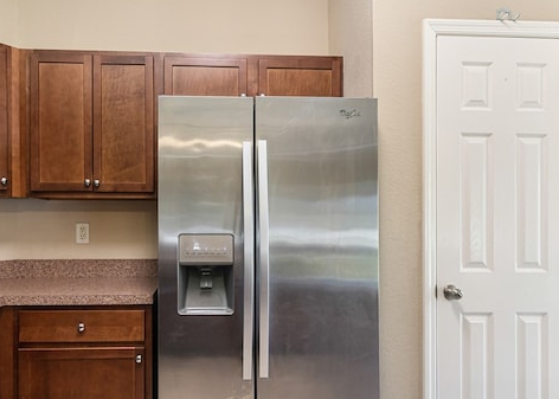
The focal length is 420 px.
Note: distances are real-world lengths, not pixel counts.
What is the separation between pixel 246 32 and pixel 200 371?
76.9 inches

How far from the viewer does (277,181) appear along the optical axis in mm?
1694

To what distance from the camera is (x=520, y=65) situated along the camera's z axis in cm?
187

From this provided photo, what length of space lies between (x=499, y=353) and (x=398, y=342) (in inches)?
16.8

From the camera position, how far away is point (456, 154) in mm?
1841

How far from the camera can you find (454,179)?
1841mm

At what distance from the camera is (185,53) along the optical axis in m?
2.26

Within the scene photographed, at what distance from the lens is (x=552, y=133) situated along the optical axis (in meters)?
1.87

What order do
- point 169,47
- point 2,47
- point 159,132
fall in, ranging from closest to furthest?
point 159,132 < point 2,47 < point 169,47

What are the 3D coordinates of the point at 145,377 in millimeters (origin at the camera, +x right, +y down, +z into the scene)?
(-597, 789, 1856)

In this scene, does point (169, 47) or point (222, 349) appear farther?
point (169, 47)

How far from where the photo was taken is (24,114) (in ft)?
7.06

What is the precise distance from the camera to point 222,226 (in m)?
1.67

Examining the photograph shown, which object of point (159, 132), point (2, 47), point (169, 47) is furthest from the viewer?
point (169, 47)

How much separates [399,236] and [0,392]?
1840mm

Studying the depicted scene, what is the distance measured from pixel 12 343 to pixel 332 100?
172 cm

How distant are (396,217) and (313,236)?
410mm

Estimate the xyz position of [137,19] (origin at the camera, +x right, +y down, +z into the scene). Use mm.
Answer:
(-849, -1077, 2537)

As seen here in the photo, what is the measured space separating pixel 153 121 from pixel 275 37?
97cm

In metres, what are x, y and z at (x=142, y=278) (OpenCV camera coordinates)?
(-0.78, 0.45, 2.40)

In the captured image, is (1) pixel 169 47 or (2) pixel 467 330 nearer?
(2) pixel 467 330

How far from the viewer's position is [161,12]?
256 cm
